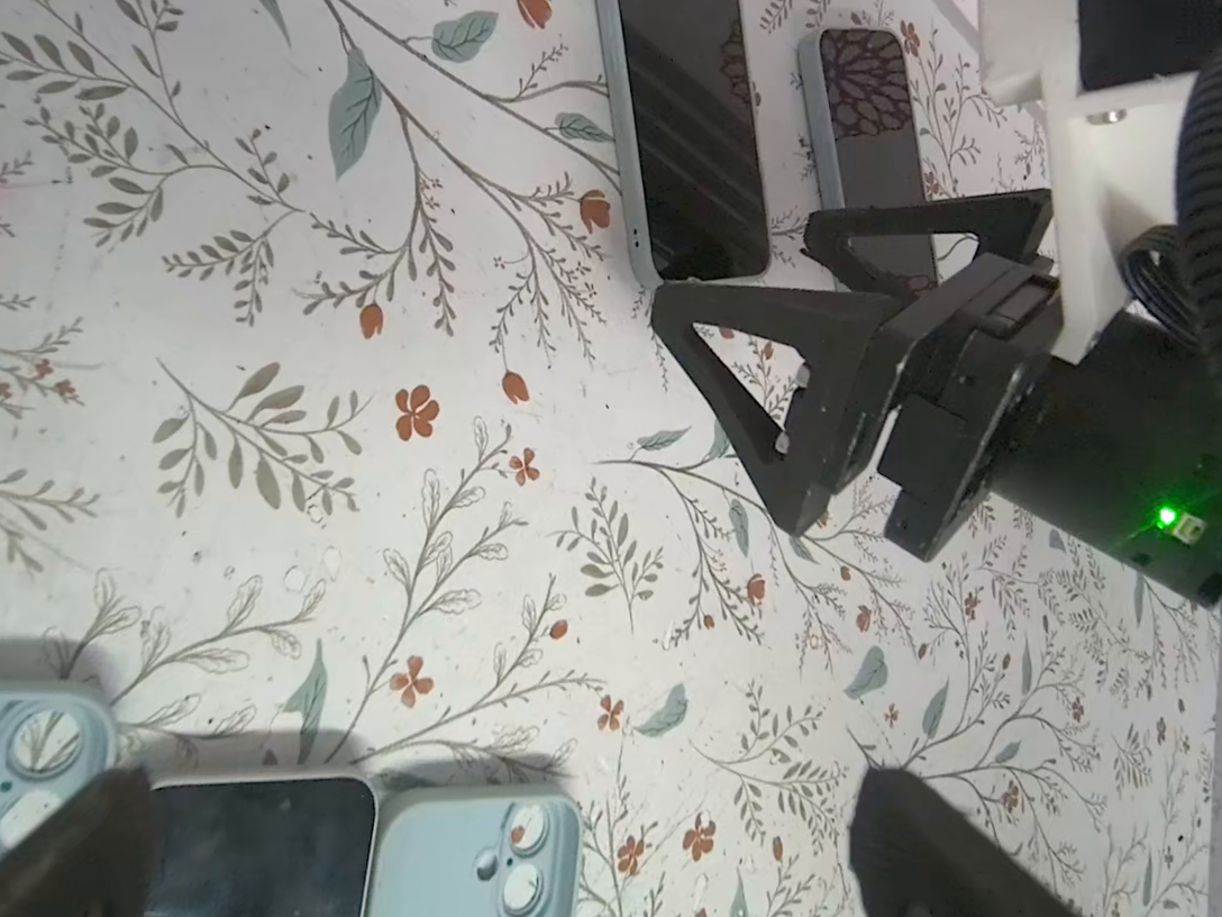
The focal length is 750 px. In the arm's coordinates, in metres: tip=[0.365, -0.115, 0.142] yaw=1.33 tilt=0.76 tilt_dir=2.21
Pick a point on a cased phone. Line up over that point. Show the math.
Cased phone: at (682, 87)
Going straight down, the gripper lands at: (236, 617)
Error right in the picture ≈ 0.168 m
Error up in the picture ≈ 0.181 m
Picture right, in the arm's axes = (cos(yaw), sin(yaw)) = (cos(1.33), sin(1.33)) = (0.238, 0.971)
Picture up, in the arm's axes = (-sin(yaw), cos(yaw)) = (-0.971, 0.238)
Move = error right × picture right + error up × picture up = 0.168 × (0.238, 0.971) + 0.181 × (-0.971, 0.238) = (-0.136, 0.206) m
New position = tip + move = (0.365, -0.115) + (-0.136, 0.206) = (0.229, 0.091) m
Distance to move = √((-0.136)² + 0.206²) = 0.247 m
Lined up before the move (within 0.02 m)? 0.247 ≥ 0.02, so no
